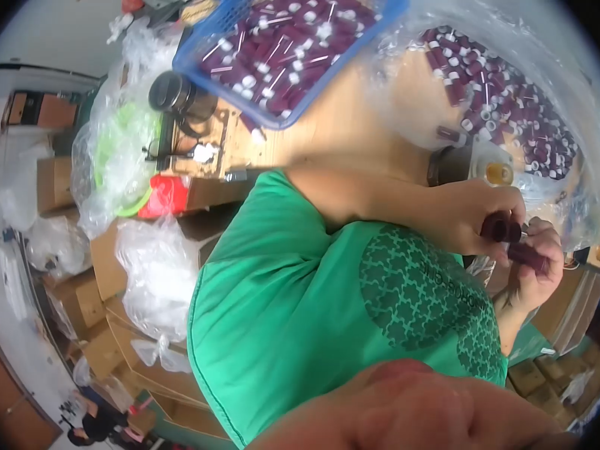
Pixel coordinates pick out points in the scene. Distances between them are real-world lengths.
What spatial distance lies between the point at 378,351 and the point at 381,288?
52 millimetres

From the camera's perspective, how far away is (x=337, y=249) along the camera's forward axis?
0.655ft

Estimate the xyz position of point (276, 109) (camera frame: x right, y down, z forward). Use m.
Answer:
(-0.040, -0.203, 0.368)

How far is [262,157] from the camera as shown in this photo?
1.407 ft

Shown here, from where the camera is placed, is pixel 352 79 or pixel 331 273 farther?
pixel 352 79

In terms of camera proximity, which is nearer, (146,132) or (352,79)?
(352,79)

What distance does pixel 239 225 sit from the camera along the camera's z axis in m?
0.228

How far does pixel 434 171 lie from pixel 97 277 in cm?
112.4

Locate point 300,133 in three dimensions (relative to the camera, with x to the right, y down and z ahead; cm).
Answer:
(0.1, -17.3, 41.1)

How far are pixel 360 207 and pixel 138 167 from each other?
53.3 centimetres

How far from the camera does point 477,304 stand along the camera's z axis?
7.70 inches

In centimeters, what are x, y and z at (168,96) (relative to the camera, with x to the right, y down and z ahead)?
(-21.8, -22.3, 29.9)

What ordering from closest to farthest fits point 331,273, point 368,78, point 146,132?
1. point 331,273
2. point 368,78
3. point 146,132

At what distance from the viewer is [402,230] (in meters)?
0.225

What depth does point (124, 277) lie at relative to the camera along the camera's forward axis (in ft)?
2.473

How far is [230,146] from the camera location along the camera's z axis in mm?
432

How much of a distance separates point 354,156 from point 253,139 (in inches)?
7.67

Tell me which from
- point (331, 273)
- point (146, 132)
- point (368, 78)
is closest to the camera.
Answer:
point (331, 273)

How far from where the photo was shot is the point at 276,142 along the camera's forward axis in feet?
1.377

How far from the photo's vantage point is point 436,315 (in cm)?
18.0

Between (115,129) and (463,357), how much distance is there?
34.29 inches

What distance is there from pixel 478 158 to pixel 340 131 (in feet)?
0.825
